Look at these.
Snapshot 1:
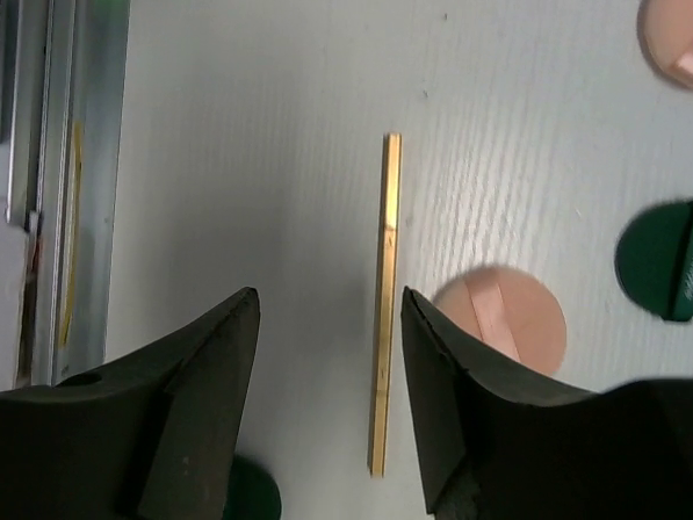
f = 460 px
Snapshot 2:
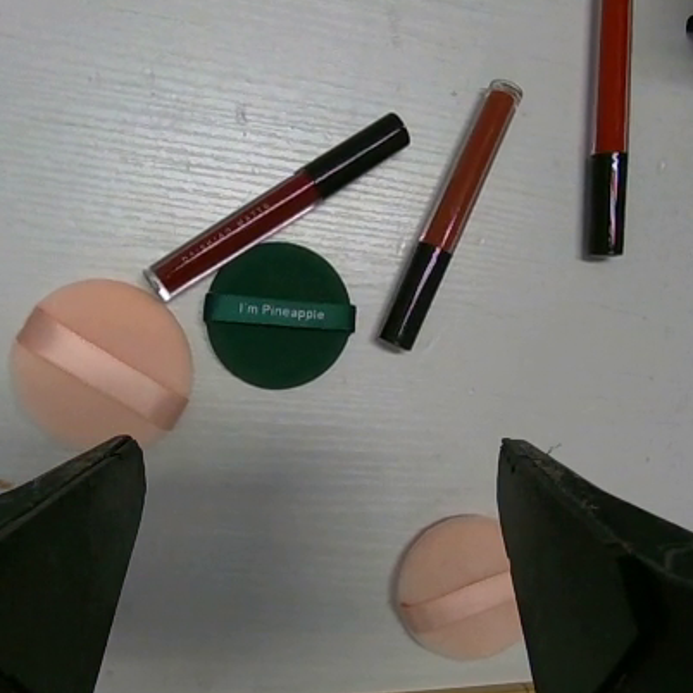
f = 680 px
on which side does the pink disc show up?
right
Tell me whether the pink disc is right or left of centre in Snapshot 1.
right
